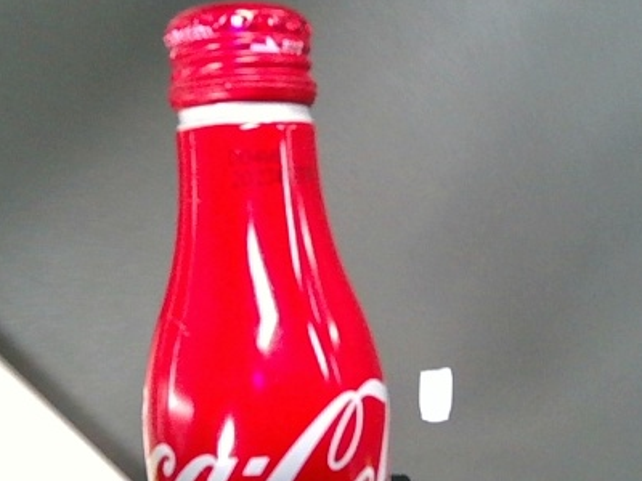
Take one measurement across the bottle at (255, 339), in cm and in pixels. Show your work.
True size ≈ 4.0 cm
Endpoints: (152, 342), (370, 337)
Size in the image = √((370 - 152)² + (342 - 337)²) = 218 px
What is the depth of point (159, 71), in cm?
33.2
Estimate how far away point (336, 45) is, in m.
0.33
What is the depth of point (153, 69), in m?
0.33
